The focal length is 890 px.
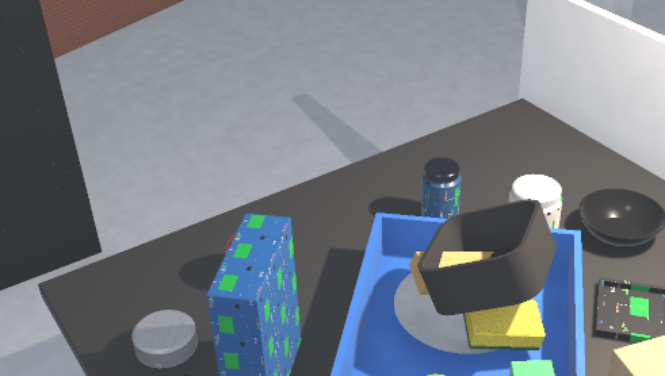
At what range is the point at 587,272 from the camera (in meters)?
1.312

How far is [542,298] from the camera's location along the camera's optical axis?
126.5 centimetres

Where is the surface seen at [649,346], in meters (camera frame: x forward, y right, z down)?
(1.088, 0.394, 0.198)

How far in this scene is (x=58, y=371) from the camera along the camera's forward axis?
2.031m

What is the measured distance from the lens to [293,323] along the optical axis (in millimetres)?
1162

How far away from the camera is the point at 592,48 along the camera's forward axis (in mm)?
1543

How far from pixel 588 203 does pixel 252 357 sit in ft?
2.132

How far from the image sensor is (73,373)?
2.022m

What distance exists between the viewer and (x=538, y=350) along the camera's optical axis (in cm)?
117.9

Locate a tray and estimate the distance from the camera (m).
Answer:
(633, 310), 1.236 m

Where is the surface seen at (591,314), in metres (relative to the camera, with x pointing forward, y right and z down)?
(1.238, 0.365, 0.179)

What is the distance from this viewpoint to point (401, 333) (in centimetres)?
121.8
